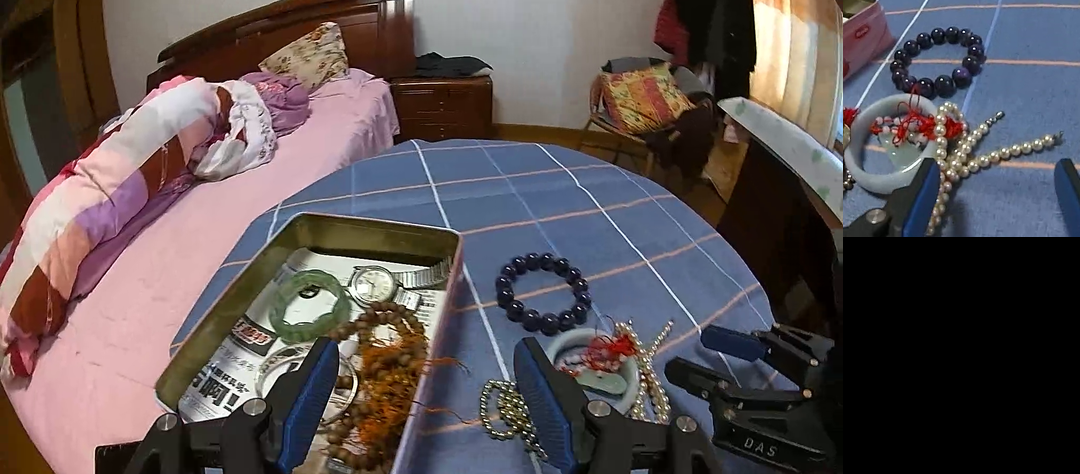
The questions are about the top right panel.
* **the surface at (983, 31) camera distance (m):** 0.241
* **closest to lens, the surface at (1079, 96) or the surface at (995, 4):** surface at (1079, 96)
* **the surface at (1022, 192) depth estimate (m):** 0.139
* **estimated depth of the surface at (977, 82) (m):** 0.200
